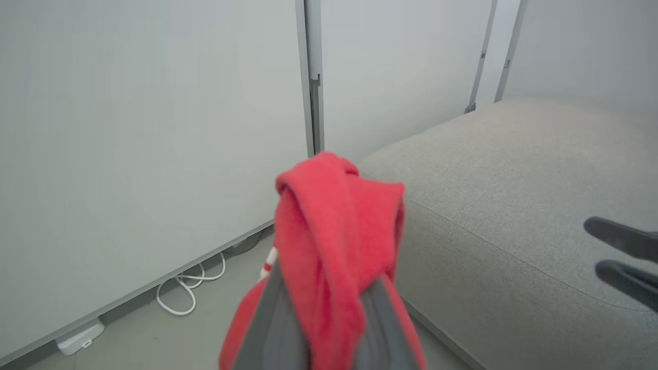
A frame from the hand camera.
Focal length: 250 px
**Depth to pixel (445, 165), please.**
52.2 cm

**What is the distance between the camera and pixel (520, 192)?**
42.2 cm

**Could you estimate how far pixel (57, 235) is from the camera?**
48.2 cm

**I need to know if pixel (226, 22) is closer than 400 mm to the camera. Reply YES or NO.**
NO

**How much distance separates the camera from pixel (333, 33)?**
71.7 cm

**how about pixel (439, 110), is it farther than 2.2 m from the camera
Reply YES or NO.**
NO

